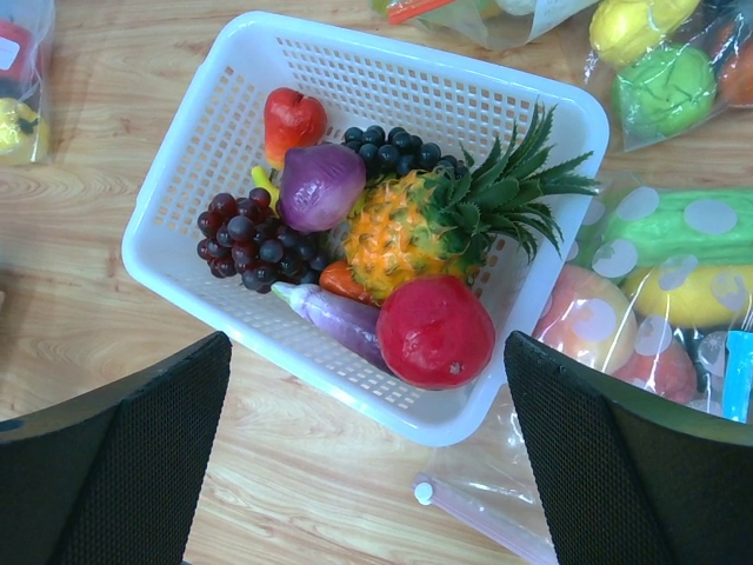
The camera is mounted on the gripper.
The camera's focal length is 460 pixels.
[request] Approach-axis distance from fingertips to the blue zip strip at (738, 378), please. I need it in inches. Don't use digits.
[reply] Two inches.
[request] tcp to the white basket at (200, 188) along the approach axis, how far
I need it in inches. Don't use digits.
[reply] Eleven inches.
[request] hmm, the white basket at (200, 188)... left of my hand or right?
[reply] Left.
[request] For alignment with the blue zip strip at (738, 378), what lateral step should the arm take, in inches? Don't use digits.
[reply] Right nine inches.
